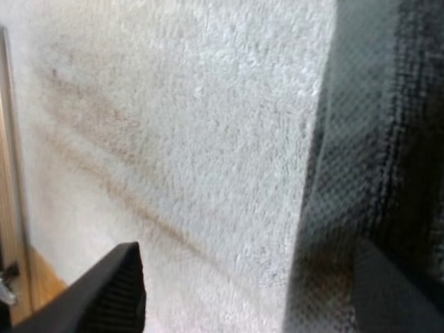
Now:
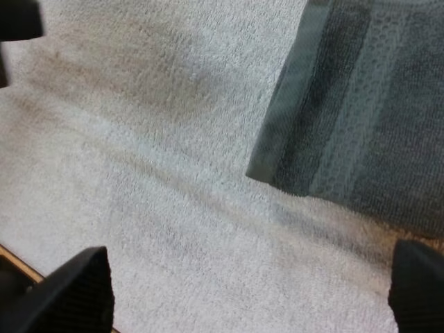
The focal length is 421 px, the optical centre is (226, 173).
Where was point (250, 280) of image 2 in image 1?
out of view
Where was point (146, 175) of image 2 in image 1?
[178, 242]
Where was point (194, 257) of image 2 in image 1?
out of view
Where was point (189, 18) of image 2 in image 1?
out of view
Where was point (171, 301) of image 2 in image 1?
out of view
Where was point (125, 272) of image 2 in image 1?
out of view
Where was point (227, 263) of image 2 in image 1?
out of view
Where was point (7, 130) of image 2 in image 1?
[44, 170]
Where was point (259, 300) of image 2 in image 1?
out of view
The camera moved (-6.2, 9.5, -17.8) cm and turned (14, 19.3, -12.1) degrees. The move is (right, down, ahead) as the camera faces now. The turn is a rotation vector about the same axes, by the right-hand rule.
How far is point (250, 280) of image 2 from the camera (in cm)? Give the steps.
In image 1: out of view, so can't triangulate
Depth by eye ≈ 35.9 cm
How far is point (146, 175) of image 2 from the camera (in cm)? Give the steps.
In image 1: (178, 242)
Lens distortion: small
Without the rotation = (178, 242) rotated by (-14, -19.3, 12.1) degrees = (-17, 338)
Parallax in x = -17 − 146 = -163 px
Pixels from centre = -17 − 226 = -243 px
Depth = (focal length × move right − pixels from centre × move ahead) / parallax = (421 × (-6.2) − (-243) × (-17.8)) / (-163) = (-2610.2 − 4325.4) / (-163) = -6935.6 / (-163) = 42.5 cm
